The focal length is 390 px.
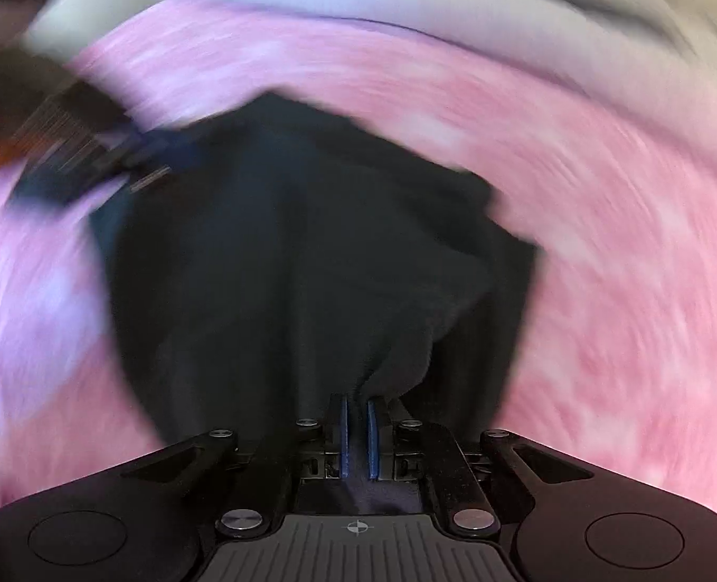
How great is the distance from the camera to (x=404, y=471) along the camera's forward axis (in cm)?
8.4

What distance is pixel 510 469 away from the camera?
65 mm

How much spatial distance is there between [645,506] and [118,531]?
0.085 metres

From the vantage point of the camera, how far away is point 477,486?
0.060 meters

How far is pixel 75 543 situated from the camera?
0.036m

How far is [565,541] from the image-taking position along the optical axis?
4.2 centimetres

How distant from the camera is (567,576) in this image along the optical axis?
0.114ft

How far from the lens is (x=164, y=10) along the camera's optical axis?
2.245 ft

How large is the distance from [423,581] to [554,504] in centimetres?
2.7

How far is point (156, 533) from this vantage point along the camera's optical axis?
0.140 feet

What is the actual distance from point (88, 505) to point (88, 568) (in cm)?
1.6

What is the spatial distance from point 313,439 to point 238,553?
47 millimetres

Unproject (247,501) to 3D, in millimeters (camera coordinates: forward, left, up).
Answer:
(55, 18, -34)

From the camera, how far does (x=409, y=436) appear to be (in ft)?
0.298

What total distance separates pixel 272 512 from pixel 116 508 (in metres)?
0.026

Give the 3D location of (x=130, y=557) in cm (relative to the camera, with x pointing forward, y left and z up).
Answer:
(3.7, 3.1, -3.6)

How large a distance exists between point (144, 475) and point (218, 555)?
0.095ft

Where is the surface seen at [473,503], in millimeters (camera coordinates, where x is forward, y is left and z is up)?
(55, -19, -35)
